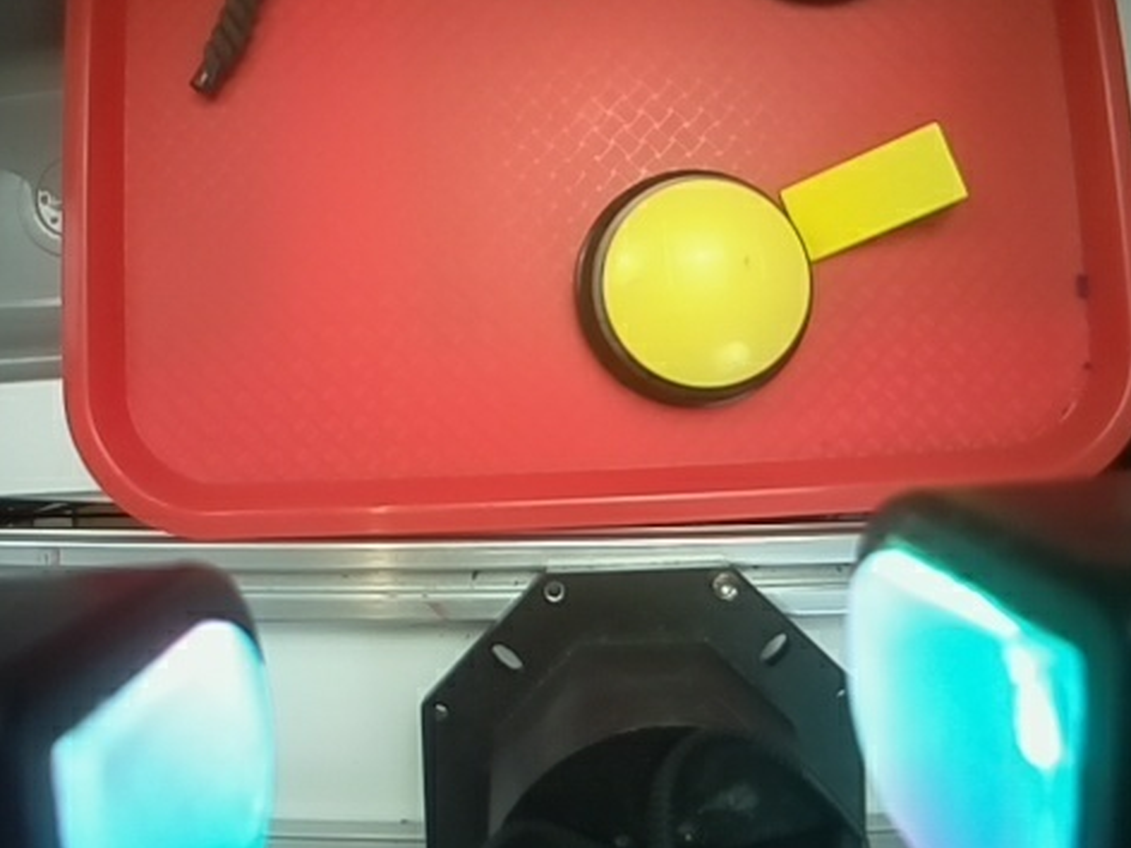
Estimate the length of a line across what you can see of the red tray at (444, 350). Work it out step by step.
True size: about 42.0 cm
Opposite edges: (67, 163), (1127, 112)
Size in the image = sqrt((1127 - 67)^2 + (163 - 112)^2) = 1061 px
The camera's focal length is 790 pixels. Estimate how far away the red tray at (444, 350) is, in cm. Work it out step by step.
Distance from the camera = focal length * true size / size in the image = 790 * 42.0 / 1061 = 31.3 cm
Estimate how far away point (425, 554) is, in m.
0.30
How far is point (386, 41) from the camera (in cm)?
31.7
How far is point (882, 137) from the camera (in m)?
0.31
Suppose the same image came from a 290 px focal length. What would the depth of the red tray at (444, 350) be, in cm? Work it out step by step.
Distance from the camera = focal length * true size / size in the image = 290 * 42.0 / 1061 = 11.5 cm
